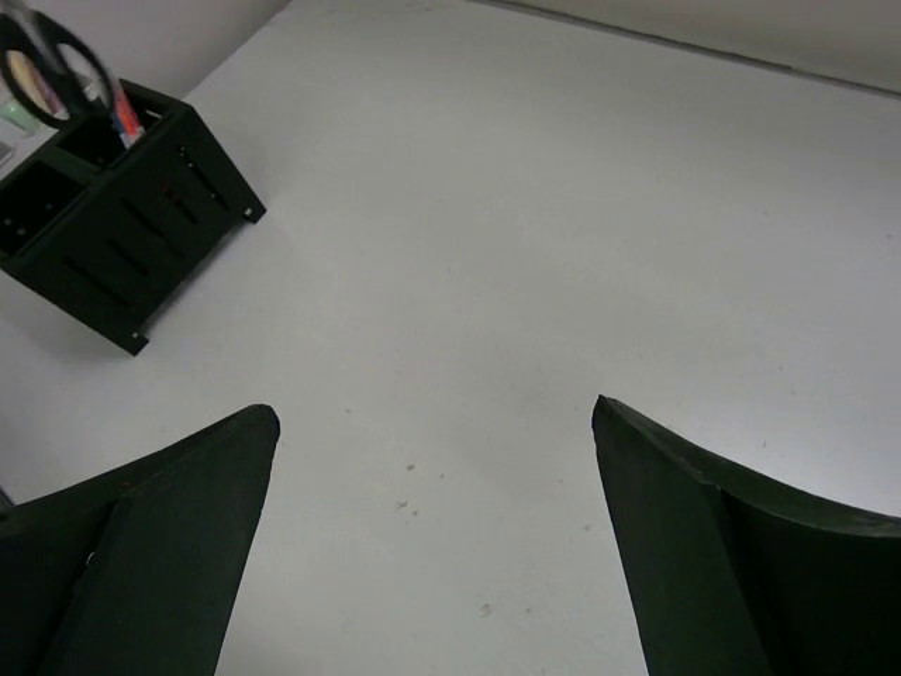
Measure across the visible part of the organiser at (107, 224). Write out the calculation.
Physical size ~ 18.5 cm
Edge pixels: (44, 296), (202, 120)
Size in pixels = sqrt((202 - 44)**2 + (296 - 120)**2) = 237 px
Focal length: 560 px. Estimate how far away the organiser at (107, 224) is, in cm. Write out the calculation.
Distance from the camera = focal length * physical size / size in pixels = 560 * 18.5 / 237 = 43.7 cm
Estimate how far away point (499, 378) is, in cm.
42.3
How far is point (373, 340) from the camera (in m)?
0.461
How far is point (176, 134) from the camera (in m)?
0.445
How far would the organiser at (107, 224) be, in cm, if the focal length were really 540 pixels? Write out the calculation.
Distance from the camera = focal length * physical size / size in pixels = 540 * 18.5 / 237 = 42.2 cm
